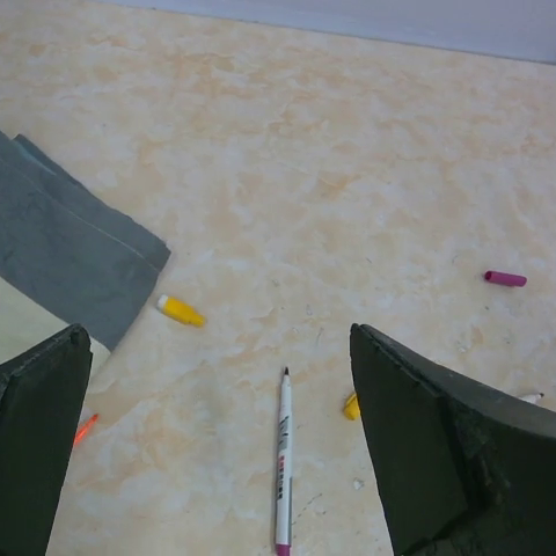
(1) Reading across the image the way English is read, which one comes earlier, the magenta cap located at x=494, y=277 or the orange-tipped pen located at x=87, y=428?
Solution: The orange-tipped pen
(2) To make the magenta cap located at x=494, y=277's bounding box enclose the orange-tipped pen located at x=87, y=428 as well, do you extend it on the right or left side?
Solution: Left
